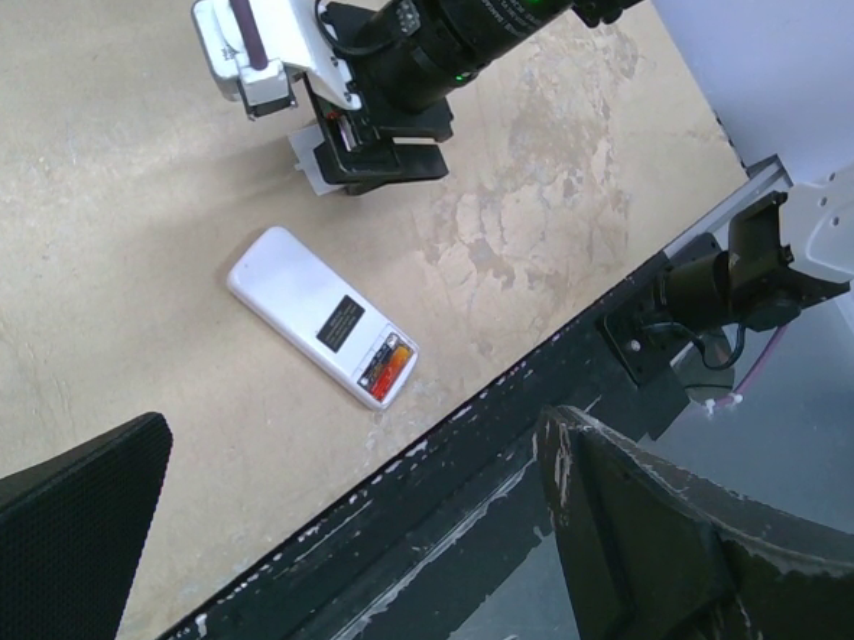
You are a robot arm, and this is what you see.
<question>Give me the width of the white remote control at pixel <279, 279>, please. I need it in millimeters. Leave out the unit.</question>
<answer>53</answer>
